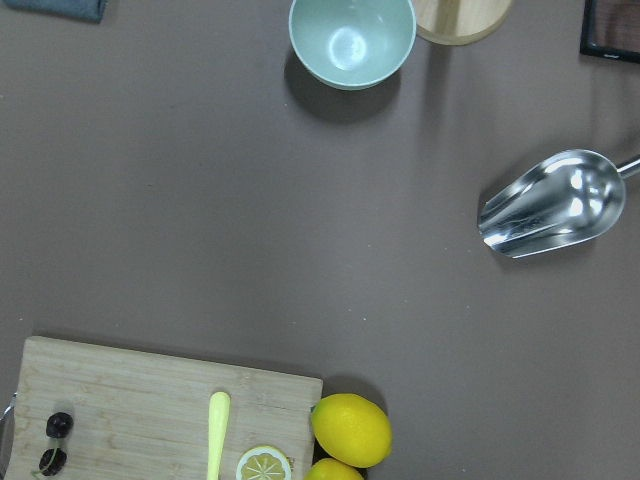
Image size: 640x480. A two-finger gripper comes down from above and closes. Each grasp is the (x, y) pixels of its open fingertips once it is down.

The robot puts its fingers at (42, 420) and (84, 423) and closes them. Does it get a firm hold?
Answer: Yes

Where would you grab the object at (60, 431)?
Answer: [[52, 403], [73, 443]]

